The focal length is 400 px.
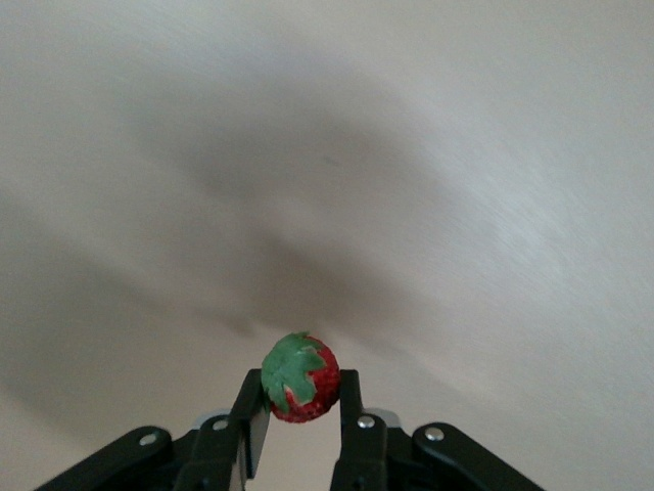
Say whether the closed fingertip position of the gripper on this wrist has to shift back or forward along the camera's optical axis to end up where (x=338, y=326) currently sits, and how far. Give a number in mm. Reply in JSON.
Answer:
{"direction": "forward", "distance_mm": 32}

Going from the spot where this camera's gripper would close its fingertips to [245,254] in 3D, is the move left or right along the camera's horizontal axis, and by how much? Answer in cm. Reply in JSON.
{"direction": "left", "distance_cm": 3.0}

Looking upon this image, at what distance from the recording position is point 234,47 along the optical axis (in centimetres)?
17.4

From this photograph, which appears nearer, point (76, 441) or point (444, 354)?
point (444, 354)

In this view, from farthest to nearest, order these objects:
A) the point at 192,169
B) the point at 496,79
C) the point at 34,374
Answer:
the point at 34,374 > the point at 192,169 > the point at 496,79

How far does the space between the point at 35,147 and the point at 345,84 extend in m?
0.157

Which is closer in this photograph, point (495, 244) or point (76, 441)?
point (495, 244)

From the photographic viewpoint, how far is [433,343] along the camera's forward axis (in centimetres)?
19.1

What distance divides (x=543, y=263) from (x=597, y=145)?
0.176 feet

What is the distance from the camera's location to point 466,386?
0.635ft

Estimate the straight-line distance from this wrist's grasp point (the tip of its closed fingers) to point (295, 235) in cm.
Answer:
7.0

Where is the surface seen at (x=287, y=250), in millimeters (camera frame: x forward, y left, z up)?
(192, 20, -1)

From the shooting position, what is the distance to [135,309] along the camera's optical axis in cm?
20.9

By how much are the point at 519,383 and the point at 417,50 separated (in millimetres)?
160

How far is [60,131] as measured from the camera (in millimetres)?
192

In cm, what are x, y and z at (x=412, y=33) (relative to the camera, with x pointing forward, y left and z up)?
(16.4, -3.5, 8.9)

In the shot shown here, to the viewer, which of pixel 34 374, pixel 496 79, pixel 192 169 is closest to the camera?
pixel 496 79

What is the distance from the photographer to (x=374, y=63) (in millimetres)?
169

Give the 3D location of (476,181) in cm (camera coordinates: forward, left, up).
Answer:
(17.3, -6.5, 2.9)

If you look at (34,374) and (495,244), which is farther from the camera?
(34,374)

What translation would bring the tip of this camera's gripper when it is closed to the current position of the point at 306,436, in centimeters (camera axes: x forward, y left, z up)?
(4.8, 0.2, -4.2)

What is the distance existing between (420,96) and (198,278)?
0.137m

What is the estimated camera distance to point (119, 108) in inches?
7.36

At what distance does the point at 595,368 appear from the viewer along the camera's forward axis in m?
0.183

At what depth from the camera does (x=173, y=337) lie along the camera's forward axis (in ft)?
0.689

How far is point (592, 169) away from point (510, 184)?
3.3 centimetres

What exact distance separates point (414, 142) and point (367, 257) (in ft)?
0.183
